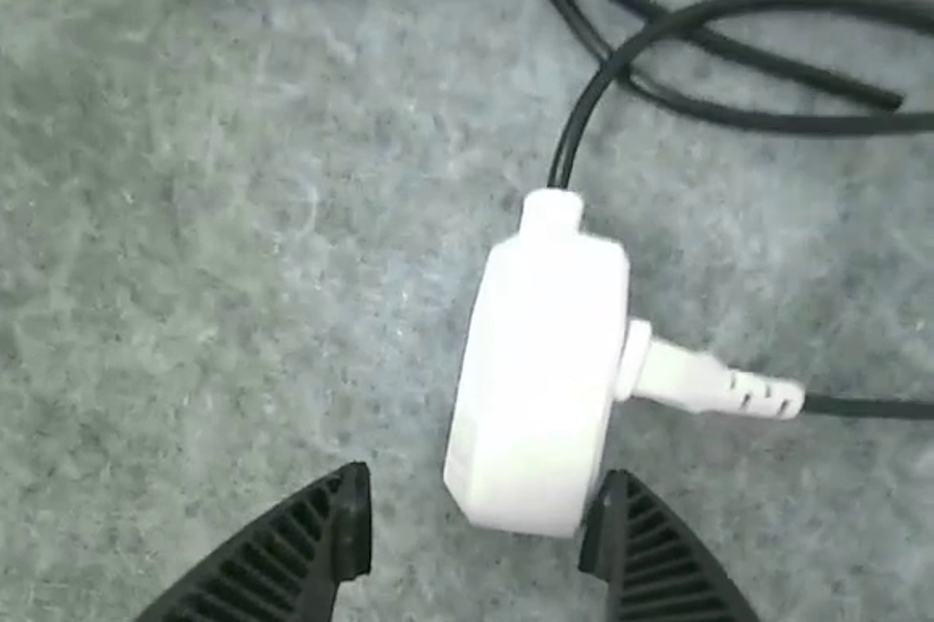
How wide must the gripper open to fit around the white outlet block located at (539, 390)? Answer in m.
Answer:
0.026 m wide.
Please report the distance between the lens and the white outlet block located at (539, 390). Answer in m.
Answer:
Roughly 0.119 m.
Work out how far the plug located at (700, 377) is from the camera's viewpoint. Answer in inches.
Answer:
5.0 in, roughly.
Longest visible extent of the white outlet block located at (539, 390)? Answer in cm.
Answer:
Probably 6.0 cm.
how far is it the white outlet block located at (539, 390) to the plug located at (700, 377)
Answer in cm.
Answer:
Roughly 3.1 cm.
